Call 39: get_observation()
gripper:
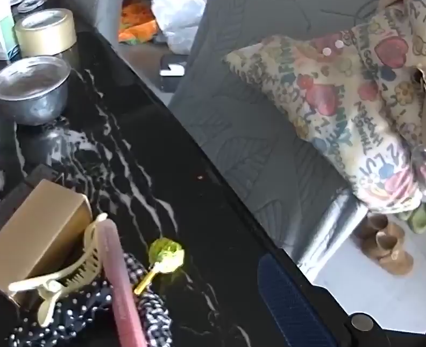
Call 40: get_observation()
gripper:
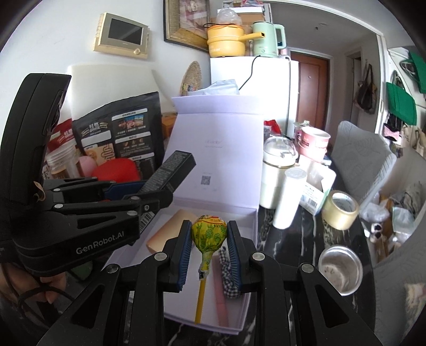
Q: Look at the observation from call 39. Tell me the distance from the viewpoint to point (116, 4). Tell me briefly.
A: Point (116, 4) is at a depth of 0.595 meters.
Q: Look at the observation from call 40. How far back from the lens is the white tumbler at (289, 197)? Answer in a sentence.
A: The white tumbler at (289, 197) has a depth from the camera of 0.286 meters.
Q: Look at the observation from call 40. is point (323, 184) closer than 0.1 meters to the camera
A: no
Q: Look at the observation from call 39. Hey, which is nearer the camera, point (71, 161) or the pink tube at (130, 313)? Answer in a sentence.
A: When point (71, 161) and the pink tube at (130, 313) are compared by distance to the camera, the closer is the pink tube at (130, 313).
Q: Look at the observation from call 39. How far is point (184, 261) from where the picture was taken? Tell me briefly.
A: Along the camera's viewing axis, point (184, 261) is 0.265 meters out.
